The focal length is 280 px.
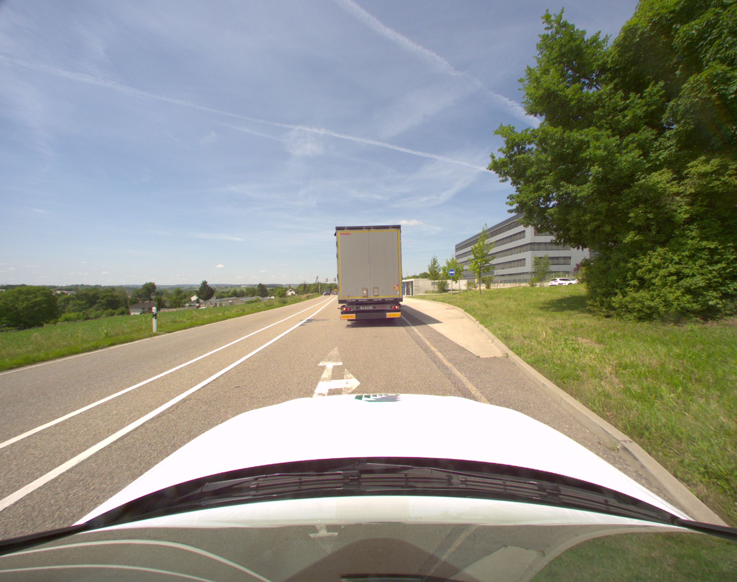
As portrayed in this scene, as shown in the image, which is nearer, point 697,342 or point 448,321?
point 697,342

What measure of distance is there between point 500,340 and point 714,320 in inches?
211

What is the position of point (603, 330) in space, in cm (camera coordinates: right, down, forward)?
(598, 106, 717)

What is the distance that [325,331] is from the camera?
10.1m

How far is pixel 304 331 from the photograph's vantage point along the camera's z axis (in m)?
10.3

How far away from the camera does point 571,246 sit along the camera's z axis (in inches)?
461

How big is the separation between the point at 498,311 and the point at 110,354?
1393cm

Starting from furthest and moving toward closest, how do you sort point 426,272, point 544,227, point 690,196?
1. point 426,272
2. point 544,227
3. point 690,196

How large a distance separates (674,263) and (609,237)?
168 centimetres

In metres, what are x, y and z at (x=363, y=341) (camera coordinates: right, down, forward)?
(-0.28, 1.50, 8.04)

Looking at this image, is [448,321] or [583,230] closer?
[583,230]

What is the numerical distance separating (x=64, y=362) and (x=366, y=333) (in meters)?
7.97

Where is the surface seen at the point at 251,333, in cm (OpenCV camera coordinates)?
(-453, 161, 1025)

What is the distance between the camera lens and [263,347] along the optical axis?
752 centimetres

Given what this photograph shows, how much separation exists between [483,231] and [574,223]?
16.6 m

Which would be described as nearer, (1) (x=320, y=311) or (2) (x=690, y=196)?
(2) (x=690, y=196)

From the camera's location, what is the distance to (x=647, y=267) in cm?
763

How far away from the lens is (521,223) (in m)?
13.6

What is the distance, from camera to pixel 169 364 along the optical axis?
20.2 ft

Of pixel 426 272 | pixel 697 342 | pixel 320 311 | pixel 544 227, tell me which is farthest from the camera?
pixel 426 272

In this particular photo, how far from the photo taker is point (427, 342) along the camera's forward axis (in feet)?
25.4

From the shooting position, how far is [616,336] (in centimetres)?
656

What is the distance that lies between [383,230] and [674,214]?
835 centimetres
